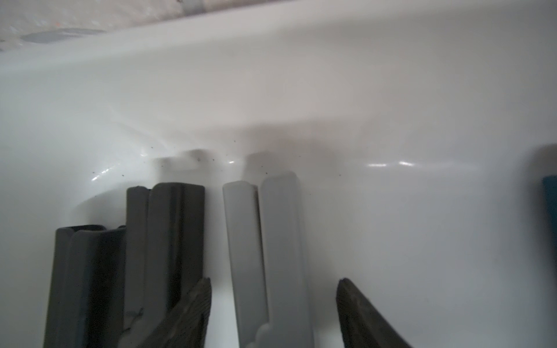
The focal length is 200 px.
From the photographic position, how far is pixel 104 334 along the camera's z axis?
10.0 cm

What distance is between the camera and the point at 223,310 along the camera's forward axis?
10.9 cm

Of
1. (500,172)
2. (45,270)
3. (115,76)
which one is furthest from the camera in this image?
(45,270)

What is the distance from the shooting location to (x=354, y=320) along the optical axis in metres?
0.076

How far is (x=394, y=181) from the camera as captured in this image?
0.097 meters

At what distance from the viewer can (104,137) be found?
97 mm

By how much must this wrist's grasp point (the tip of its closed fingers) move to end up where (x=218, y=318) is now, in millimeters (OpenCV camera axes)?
(-30, 24, 14)

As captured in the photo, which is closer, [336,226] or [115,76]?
[115,76]

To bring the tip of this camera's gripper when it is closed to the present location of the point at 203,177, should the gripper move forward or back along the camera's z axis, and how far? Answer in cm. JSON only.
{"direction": "forward", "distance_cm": 2.3}

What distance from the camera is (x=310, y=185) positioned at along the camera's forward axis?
105 mm

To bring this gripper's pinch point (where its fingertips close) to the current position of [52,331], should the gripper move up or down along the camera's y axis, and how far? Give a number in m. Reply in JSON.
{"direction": "down", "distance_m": 0.026}

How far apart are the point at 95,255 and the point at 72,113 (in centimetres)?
6.9

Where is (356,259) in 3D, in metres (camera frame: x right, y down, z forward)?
(0.042, 0.039, 0.097)

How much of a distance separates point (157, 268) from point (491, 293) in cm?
15.1

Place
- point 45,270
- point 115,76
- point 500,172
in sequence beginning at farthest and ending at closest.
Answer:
point 45,270
point 500,172
point 115,76

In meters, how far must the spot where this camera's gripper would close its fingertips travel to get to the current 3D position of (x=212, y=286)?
0.039

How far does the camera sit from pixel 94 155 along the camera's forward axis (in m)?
0.111

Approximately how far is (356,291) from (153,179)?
127mm

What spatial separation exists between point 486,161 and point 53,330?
22.8 cm

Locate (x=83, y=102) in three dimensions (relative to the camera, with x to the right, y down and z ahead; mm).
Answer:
(-70, -25, 73)

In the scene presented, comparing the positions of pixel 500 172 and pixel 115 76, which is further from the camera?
pixel 500 172

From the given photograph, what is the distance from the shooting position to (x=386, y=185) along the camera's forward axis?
3.83 inches

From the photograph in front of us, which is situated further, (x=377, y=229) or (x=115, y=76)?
(x=377, y=229)

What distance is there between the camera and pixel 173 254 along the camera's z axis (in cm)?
9.4

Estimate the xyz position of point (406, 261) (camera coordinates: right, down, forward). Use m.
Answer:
(0.064, 0.038, 0.092)

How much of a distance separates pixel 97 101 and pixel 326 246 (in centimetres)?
11.3

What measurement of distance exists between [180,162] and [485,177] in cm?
15.5
